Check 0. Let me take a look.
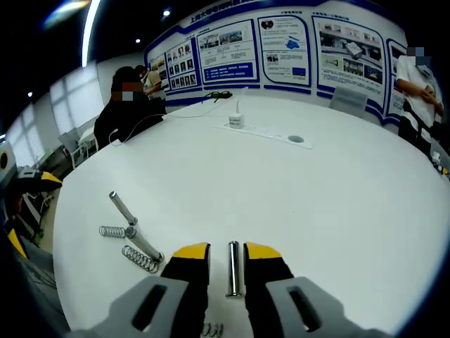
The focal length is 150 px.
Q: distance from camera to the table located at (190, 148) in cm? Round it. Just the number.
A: 34
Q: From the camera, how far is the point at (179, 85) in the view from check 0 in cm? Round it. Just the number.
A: 288
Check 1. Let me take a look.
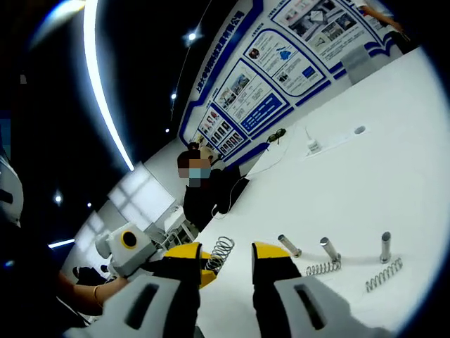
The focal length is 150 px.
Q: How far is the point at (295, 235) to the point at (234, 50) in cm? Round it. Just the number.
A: 255
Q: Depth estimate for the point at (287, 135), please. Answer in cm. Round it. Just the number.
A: 89
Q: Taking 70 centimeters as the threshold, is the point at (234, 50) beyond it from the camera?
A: Yes.
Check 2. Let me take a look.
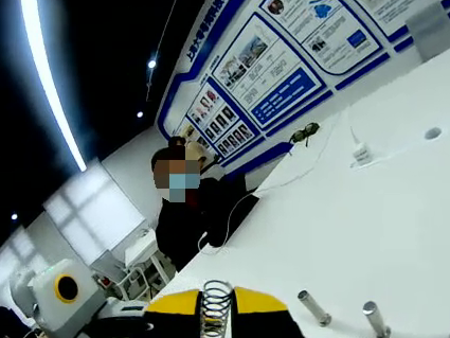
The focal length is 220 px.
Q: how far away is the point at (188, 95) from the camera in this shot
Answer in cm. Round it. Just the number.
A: 356
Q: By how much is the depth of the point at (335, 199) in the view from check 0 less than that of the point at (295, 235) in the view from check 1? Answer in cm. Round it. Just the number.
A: 8
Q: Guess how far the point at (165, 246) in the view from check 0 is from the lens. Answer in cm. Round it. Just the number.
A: 15
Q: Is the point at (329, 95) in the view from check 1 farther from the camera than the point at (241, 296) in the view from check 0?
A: Yes.
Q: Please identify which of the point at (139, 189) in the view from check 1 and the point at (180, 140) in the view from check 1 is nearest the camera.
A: point at (139, 189) in the view from check 1
